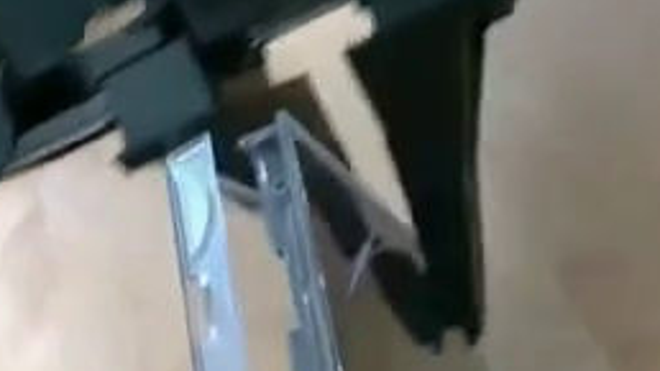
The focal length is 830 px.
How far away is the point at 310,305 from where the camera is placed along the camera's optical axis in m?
0.144

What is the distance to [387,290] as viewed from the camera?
0.173 meters

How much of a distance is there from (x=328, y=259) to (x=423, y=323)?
2.6 cm

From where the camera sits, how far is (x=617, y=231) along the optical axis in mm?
198

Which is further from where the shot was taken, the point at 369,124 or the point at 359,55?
the point at 369,124

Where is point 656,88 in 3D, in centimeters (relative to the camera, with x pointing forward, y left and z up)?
(20.1, -6.8, 2.0)

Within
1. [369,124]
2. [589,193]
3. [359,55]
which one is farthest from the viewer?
[369,124]

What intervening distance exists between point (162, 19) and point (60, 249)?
0.731 ft

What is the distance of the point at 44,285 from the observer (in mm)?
351

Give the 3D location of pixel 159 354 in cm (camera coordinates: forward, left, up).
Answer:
(29.0, 6.1, -6.1)

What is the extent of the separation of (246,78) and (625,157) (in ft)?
0.296

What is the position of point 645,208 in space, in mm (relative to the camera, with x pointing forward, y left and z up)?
(196, -66, -6)

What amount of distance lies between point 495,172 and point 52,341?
8.17 inches

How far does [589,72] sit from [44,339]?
0.241m

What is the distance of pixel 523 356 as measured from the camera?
0.205m

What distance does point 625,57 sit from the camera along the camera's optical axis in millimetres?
207

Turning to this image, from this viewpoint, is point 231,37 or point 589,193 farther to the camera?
point 589,193

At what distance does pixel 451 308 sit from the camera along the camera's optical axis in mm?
172

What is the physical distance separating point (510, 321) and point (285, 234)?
79 millimetres

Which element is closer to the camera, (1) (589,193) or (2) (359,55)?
(2) (359,55)

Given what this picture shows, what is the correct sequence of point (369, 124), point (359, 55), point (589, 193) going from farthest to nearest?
point (369, 124) → point (589, 193) → point (359, 55)

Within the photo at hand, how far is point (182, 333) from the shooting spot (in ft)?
0.937

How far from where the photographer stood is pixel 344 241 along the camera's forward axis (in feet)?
0.556
